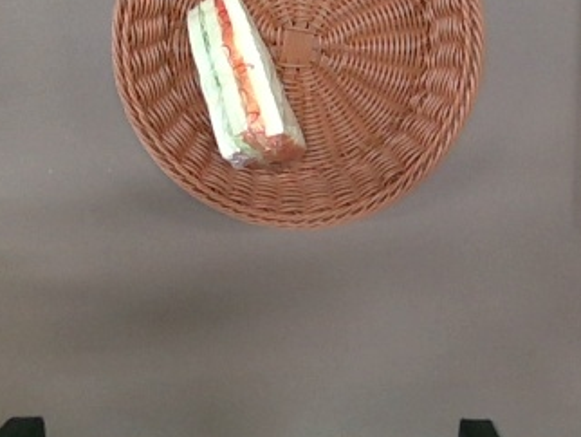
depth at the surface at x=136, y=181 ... 63.6 cm
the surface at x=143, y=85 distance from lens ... 56.9 cm
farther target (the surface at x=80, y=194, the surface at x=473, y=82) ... The surface at x=80, y=194
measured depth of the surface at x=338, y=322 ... 67.6 cm
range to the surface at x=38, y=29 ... 59.7 cm
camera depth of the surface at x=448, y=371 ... 69.1 cm
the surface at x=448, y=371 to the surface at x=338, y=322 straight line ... 12.2 cm
